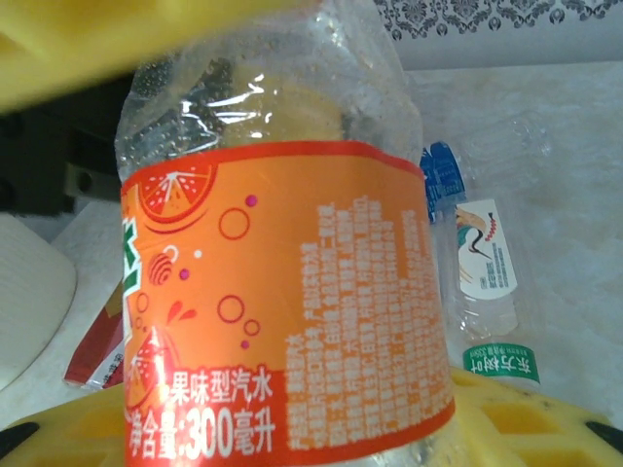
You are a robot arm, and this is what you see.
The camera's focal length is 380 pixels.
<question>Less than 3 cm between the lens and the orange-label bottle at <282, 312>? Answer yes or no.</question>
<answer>no</answer>
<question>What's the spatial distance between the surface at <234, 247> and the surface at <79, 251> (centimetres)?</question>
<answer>approximately 61.8 cm</answer>
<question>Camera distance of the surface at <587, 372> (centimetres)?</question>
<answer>approximately 23.4 cm</answer>
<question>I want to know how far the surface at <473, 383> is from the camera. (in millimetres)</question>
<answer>approximately 78 mm</answer>
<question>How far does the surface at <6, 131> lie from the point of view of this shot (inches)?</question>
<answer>approximately 3.2 in</answer>
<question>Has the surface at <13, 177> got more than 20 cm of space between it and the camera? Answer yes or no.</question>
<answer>no</answer>
